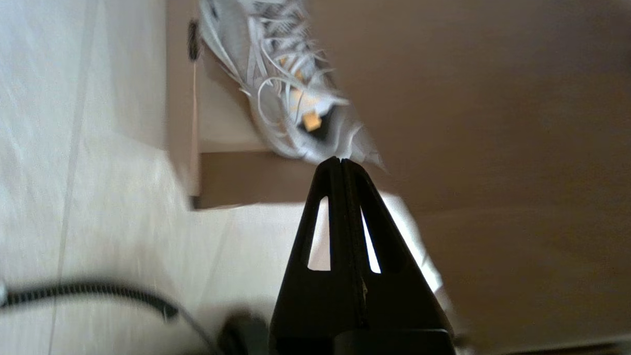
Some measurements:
The point at (51, 259) is at a depth of 16.6 inches.
Between the point at (159, 351) and the point at (136, 193), the object deeper in the scene is the point at (159, 351).
The point at (136, 193) and the point at (139, 38) sit about 7.6 inches from each other.
Judging by eye, the point at (39, 148) is 14.2 inches from the camera.
The point at (208, 348) appears at a camera distance of 25.8 inches.
Along the camera's viewing axis, the point at (42, 182) is 14.8 inches out.
